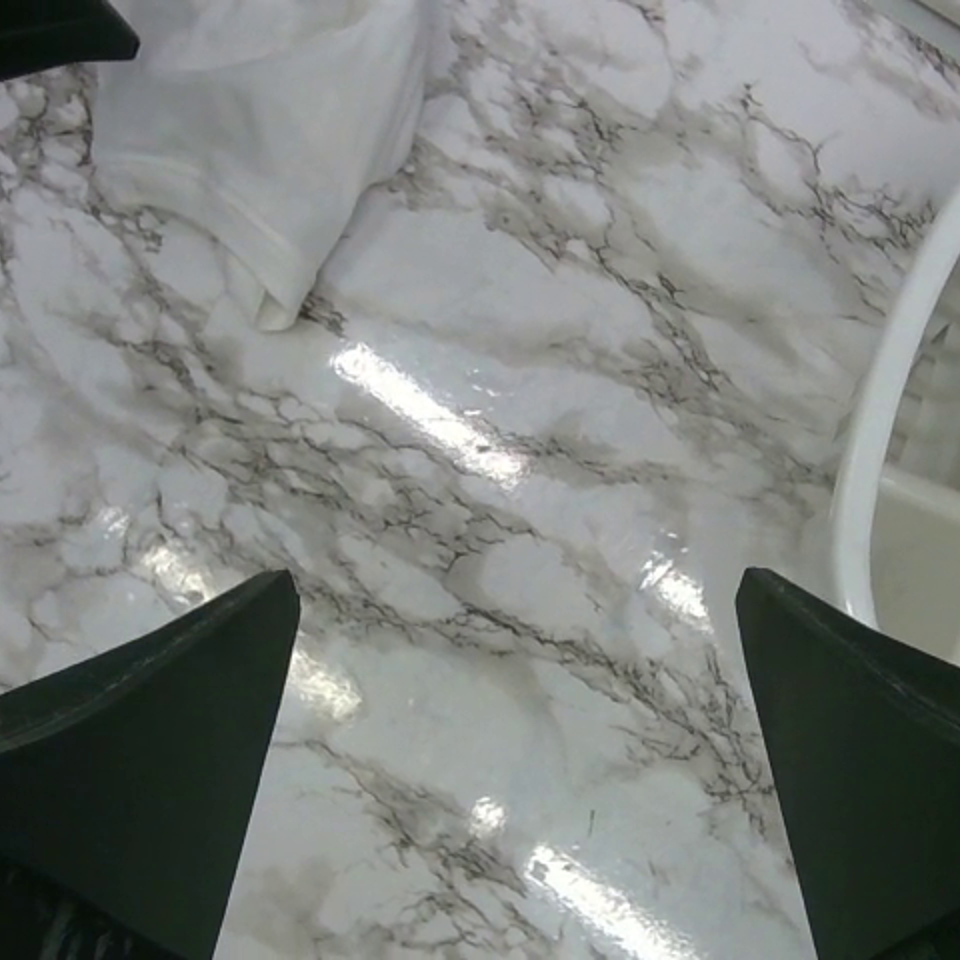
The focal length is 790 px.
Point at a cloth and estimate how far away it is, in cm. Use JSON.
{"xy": [263, 111], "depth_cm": 37.7}
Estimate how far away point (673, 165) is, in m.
0.432
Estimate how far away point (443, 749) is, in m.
0.404
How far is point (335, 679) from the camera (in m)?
0.412
